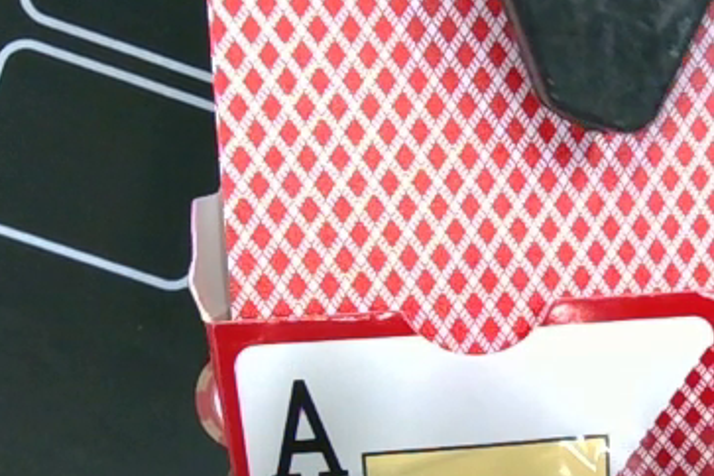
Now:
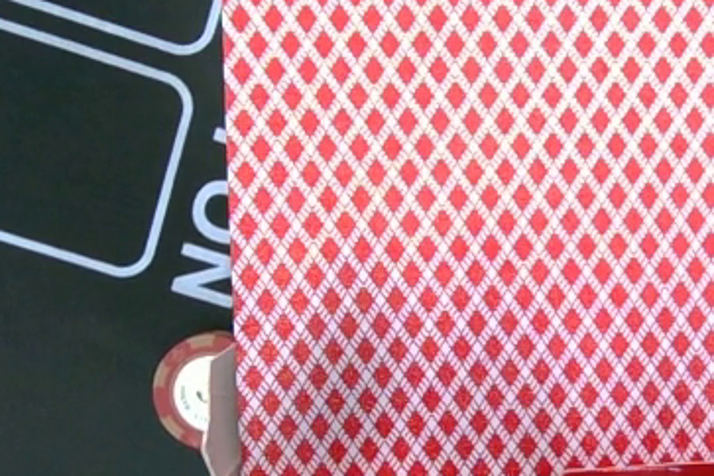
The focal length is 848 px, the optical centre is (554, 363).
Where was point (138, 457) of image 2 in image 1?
[176, 459]
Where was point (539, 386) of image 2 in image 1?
moved
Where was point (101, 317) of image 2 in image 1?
[148, 326]
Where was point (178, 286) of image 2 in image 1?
hidden
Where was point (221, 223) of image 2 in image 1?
hidden
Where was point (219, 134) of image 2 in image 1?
hidden
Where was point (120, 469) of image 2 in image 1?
[158, 470]
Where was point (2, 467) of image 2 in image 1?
[46, 466]
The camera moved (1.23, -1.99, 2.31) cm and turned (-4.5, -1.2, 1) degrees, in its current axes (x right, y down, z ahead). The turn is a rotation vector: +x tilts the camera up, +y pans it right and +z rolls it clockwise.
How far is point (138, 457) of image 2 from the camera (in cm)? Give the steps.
Same point in image 1: (176, 459)
Lens distortion: small
Without the rotation = (176, 459) rotated by (4.5, 1.2, -1) degrees = (200, 398)
Parallax in x = 200 − 138 = 62 px
Pixels from centre = 200 − 554 = -354 px
Depth = (focal length × move right − pixels from centre × move ahead) / parallax = (848 × 1.23 − (-354) × 2.31) / 62 = (1043.04 − (-817.74)) / 62 = 1860.78 / 62 = 30.0 cm
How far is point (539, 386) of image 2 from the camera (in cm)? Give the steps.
Same point in image 1: it moved, so can't triangulate
Estimated depth ≈ 10.4 cm
